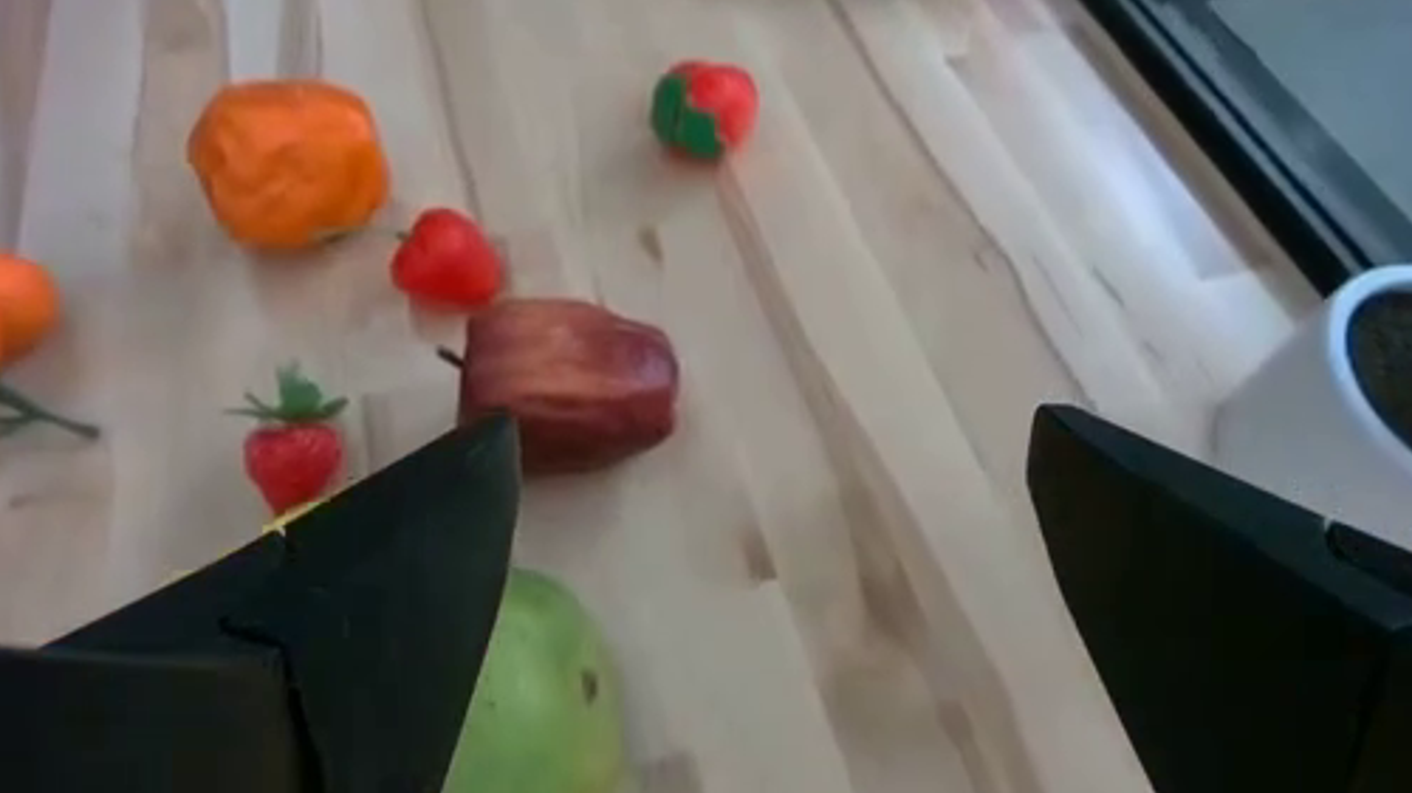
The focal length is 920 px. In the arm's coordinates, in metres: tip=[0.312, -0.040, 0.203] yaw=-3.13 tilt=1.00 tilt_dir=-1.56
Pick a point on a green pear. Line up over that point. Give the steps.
Green pear: pixel (540, 752)
Where the gripper would land: (747, 786)
Offset right in the picture ~ -0.053 m
Offset up in the picture ~ -0.003 m
Picture right, in the arm's axes = (cos(yaw), sin(yaw)) = (cos(-3.13), sin(-3.13)) = (-1.000, -0.012)
Picture up, in the arm's axes = (-sin(yaw), cos(yaw)) = (0.012, -1.000)
Move = offset right * picture right + offset up * picture up = -0.053 * (-1.000, -0.012) + (-0.003) * (0.012, -1.000) = (0.053, 0.004) m
Goal = tip + move = (0.312, -0.040) + (0.053, 0.004) = (0.365, -0.036) m
Distance to move = sqrt(0.053**2 + 0.004**2) = 0.053 m
Lined up already (within 0.02 m)? 0.053 >= 0.02, so no
